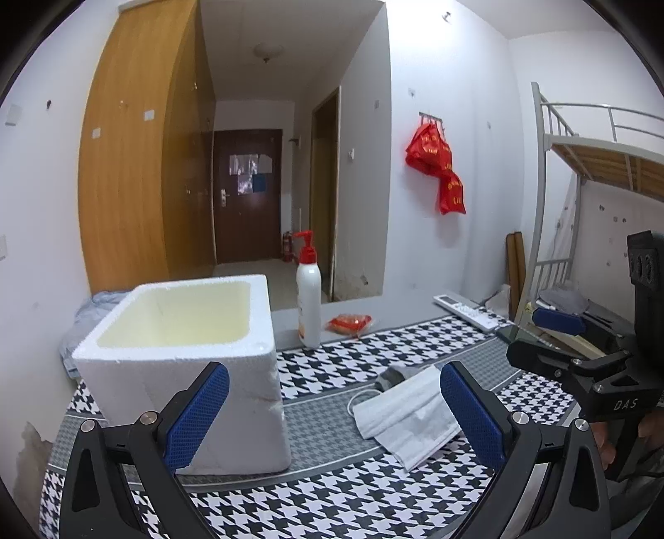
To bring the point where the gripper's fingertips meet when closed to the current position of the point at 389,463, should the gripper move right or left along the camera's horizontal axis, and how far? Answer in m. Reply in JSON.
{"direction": "right", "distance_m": 0.061}

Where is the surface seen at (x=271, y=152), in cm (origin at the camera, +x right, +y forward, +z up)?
(-93.0, 336.0, 202.4)

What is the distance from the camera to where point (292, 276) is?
316.4cm

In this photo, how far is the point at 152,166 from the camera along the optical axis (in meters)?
0.967

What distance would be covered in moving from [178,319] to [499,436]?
1.106ft

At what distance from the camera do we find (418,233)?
60.81 inches

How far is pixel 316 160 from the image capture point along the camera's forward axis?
2.587 m

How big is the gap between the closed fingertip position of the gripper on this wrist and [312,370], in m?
0.275

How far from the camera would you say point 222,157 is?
10.267 ft

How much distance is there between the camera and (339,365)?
1.302ft

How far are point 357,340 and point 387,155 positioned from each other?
127.3 cm

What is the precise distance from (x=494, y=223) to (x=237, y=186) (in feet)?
10.914

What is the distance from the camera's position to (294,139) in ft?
10.144

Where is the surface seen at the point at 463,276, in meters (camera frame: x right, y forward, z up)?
(1.029, 1.839, 0.092)

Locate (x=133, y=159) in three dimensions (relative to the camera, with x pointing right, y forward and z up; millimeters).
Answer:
(-1052, 902, 679)

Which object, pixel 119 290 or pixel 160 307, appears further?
pixel 119 290

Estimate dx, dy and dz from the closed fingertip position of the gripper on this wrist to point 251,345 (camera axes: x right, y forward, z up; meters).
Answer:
(-0.056, 0.036, -0.005)

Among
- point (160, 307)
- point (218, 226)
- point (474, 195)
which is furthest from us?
point (218, 226)

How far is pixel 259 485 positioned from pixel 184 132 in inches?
80.07

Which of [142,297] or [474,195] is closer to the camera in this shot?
[142,297]

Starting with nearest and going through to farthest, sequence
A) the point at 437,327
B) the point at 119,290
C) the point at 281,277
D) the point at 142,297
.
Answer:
1. the point at 142,297
2. the point at 437,327
3. the point at 119,290
4. the point at 281,277

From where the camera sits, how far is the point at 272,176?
3493 millimetres

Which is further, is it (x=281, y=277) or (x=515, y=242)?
(x=281, y=277)

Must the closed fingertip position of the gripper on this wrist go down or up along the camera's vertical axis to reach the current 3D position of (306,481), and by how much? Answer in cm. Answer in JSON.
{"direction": "down", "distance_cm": 16.3}

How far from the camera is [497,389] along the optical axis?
318 mm

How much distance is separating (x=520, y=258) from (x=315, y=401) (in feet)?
8.082

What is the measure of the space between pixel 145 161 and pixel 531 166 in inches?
118.30
